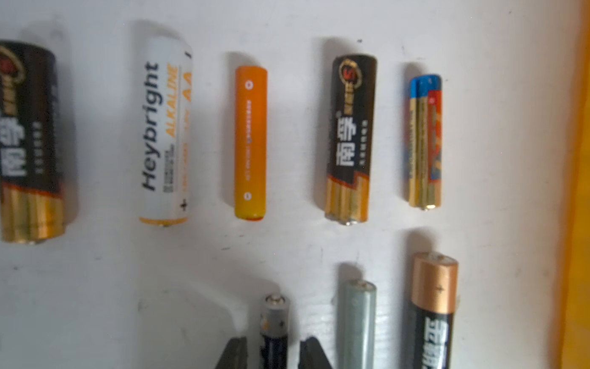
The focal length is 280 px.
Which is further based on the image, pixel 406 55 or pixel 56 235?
pixel 406 55

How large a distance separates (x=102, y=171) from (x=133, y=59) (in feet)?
0.109

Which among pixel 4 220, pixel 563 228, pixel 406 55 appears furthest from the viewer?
pixel 563 228

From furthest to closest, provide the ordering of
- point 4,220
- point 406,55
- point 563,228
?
point 563,228 → point 406,55 → point 4,220

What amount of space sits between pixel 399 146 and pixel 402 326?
64mm

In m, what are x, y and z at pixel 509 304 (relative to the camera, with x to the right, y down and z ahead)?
(0.087, 0.046, 0.121)

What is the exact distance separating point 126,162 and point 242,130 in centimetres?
3.7

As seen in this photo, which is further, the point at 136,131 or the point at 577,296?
the point at 577,296

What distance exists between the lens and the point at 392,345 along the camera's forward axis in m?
0.111

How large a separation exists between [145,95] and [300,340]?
0.090 metres

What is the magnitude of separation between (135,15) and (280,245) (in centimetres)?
8.1

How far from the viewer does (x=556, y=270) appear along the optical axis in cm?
12.5

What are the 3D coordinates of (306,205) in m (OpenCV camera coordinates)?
(0.004, 0.007, 0.099)

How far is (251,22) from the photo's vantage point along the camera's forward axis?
3.57 inches

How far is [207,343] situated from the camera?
0.094 metres

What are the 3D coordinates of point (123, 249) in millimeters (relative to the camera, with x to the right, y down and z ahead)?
(-55, 19, 86)

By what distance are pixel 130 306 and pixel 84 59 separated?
7.2cm

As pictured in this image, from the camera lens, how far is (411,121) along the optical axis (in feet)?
0.337

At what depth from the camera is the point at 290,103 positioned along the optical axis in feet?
0.313

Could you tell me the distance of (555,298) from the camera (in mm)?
126

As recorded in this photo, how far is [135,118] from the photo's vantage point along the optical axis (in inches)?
3.33

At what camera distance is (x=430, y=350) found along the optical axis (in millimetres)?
101
